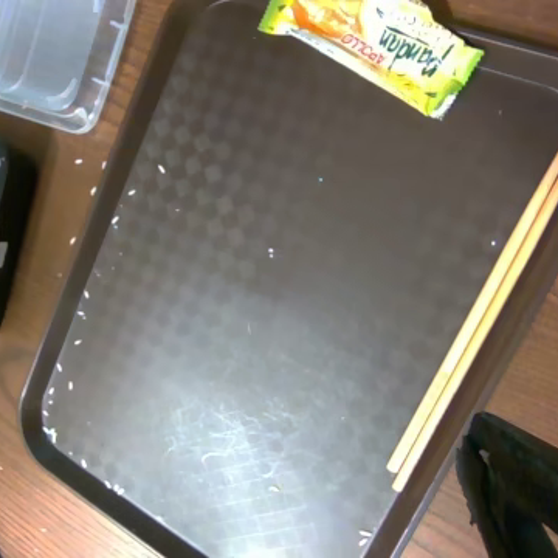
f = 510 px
Question: What's the range from the camera to the green-yellow snack wrapper near (380, 36) (inches)? Round it.
Answer: 12 inches

Question: Quick check: fingertips to the brown serving tray near (307, 211), along the approach axis, how far (inches)? Round it.
Answer: 10 inches

Question: what sideways move puts the gripper in line with the brown serving tray near (307, 211) (inches)? Round it.
Answer: right 3 inches

Question: Can you see if the green-yellow snack wrapper near (380, 36) is left of the fingertips? (yes/no)
Answer: no

